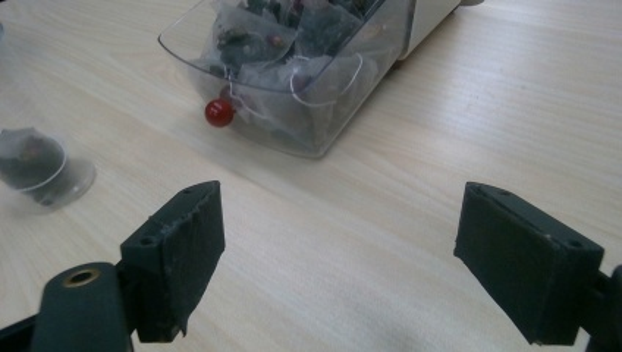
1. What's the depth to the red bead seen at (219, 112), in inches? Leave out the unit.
7.6
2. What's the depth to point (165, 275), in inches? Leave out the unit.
2.5
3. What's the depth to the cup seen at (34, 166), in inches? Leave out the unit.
7.2
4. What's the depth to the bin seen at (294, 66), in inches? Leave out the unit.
7.0
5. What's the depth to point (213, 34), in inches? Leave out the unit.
8.7
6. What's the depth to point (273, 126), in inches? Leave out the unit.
7.6
